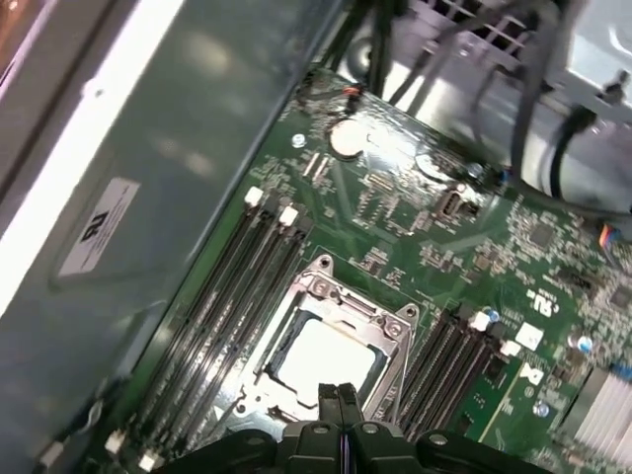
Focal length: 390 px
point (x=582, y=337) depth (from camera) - 22.0cm
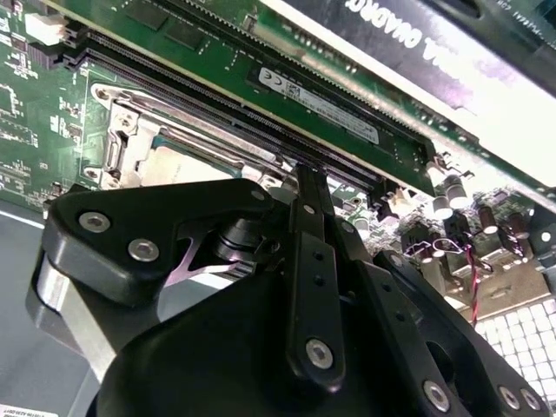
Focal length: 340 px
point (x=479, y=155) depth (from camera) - 5.9cm
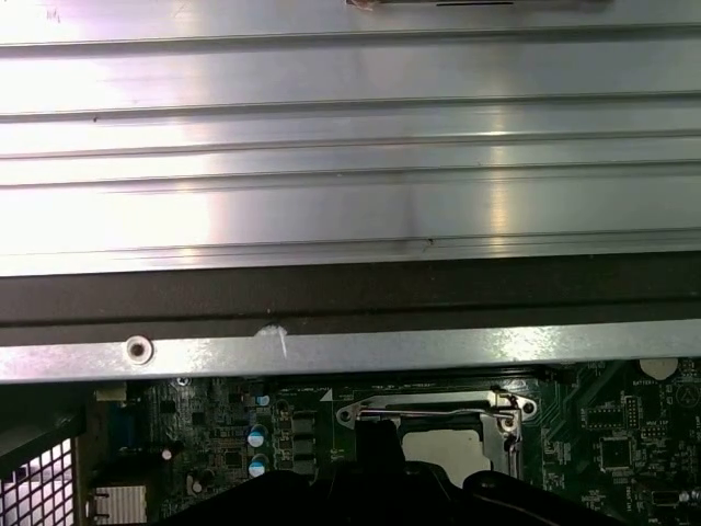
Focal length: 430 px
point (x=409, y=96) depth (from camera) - 24.6cm
